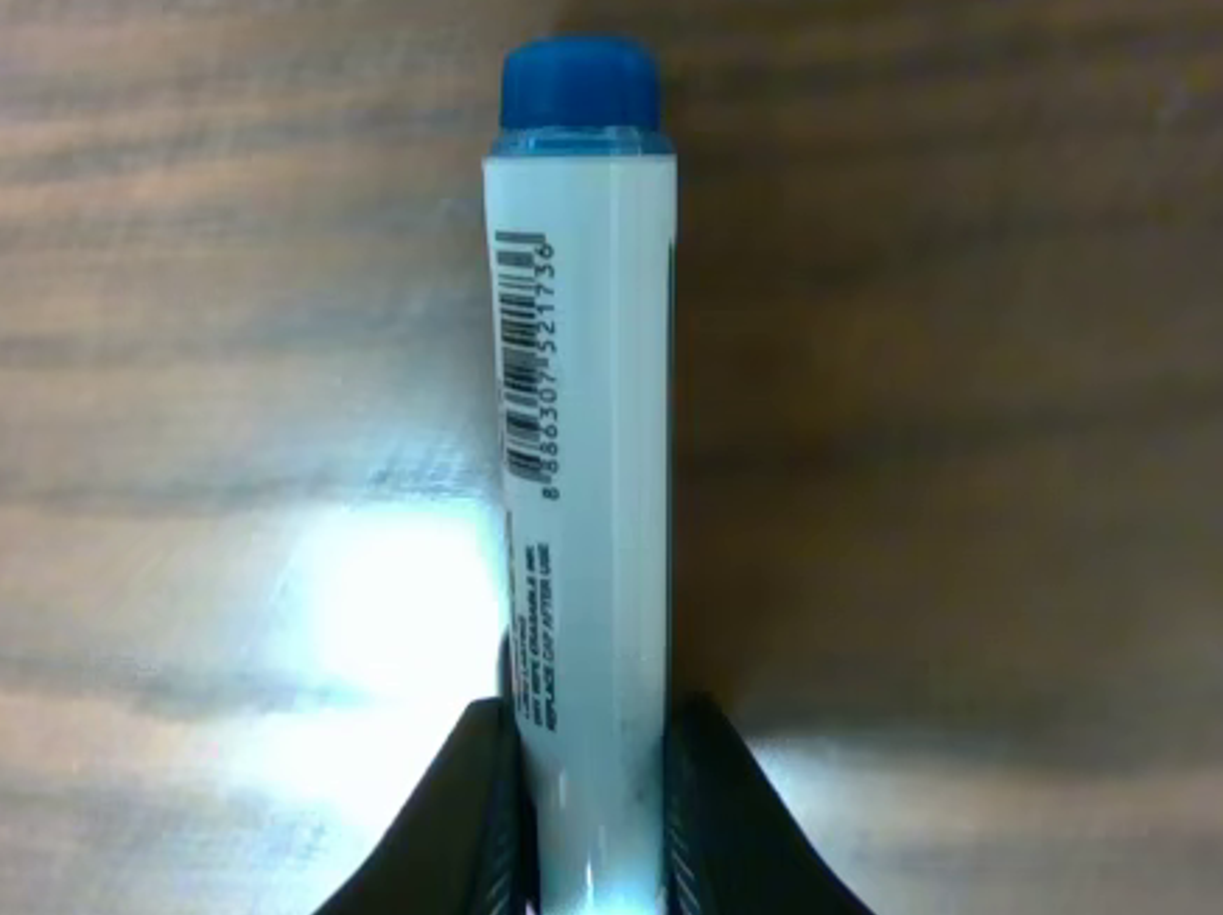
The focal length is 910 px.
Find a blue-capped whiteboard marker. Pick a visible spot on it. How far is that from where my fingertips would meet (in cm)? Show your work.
Where the fingertips would meet: pixel (599, 763), depth ≈ 9.5 cm
Blue-capped whiteboard marker: pixel (583, 169), depth ≈ 6.8 cm
Forward = object depth - fingertip depth = 6.8 - 9.5 = -2.7 cm
Right of the fingertips ≈ -0.1 cm
Down from the fingertips ≈ -5.4 cm
Straight-line distance = sqrt(forward^2 + right^2 + down^2) = sqrt((-2.7)^2 + (-0.1)^2 + (-5.4)^2) = 6.0 cm
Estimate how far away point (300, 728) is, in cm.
10.5
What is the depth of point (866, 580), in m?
0.091
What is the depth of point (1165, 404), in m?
0.082
